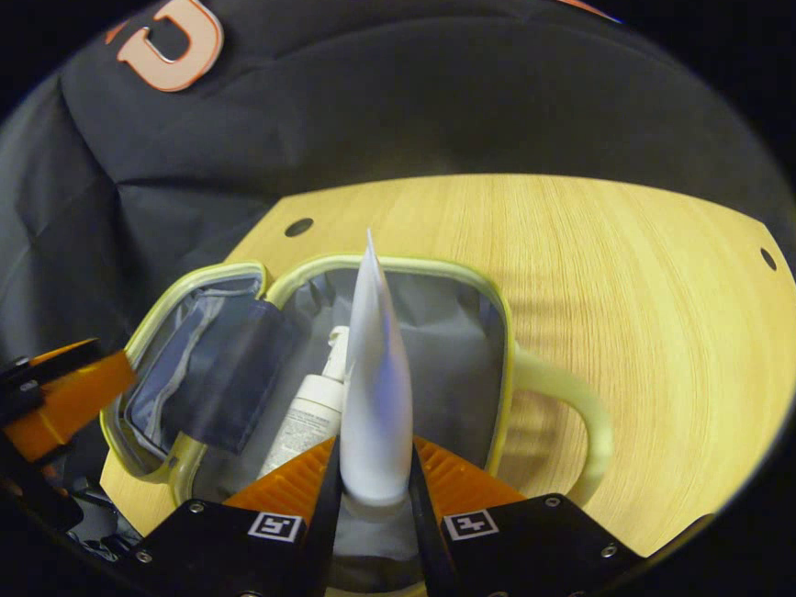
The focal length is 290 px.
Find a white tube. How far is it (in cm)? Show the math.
Location: (375, 414)
Endpoints: (348, 368), (408, 372)
Size in the image = √((408 − 348)² + (372 − 368)²) = 60 px
True size ≈ 2.1 cm
Distance from the camera = focal length × true size / size in the image = 290 × 2.1 / 60 = 10.2 cm
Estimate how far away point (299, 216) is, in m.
0.459
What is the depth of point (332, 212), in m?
0.427
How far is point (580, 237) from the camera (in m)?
0.250
